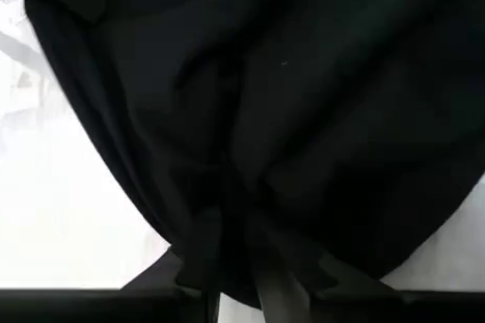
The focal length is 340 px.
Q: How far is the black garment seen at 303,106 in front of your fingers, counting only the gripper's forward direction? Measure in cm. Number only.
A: 1.7
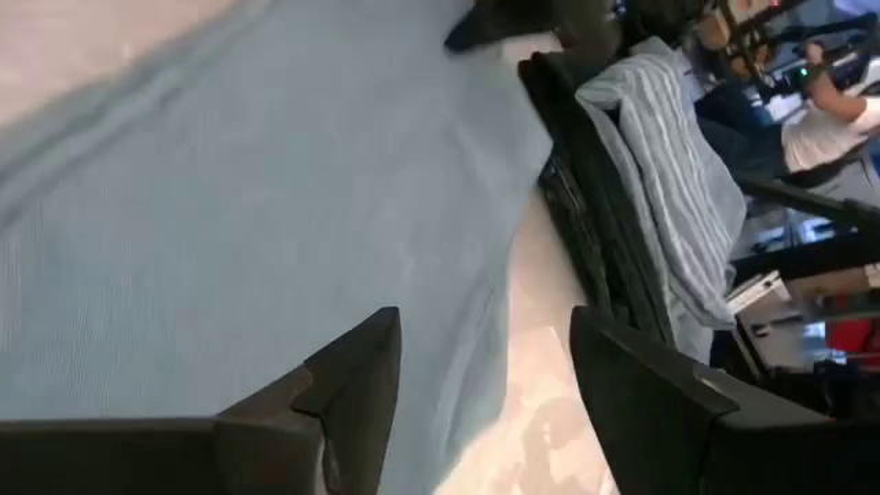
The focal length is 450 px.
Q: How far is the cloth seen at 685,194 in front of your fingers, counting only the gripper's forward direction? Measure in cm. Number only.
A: 33.8
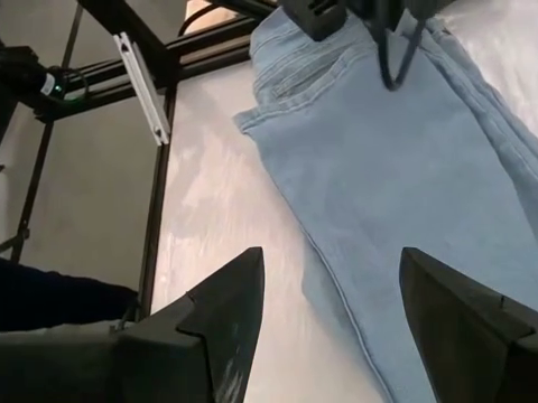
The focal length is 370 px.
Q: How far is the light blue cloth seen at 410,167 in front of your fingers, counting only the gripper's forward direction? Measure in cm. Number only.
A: 26.6
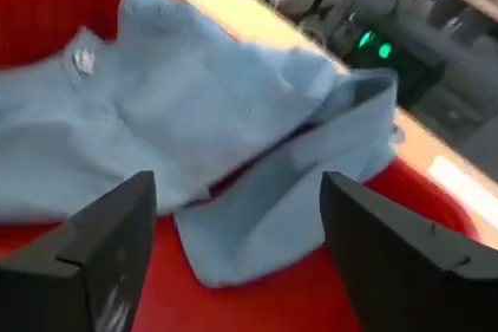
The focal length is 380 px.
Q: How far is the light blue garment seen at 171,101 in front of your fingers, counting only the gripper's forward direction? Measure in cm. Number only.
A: 35.1
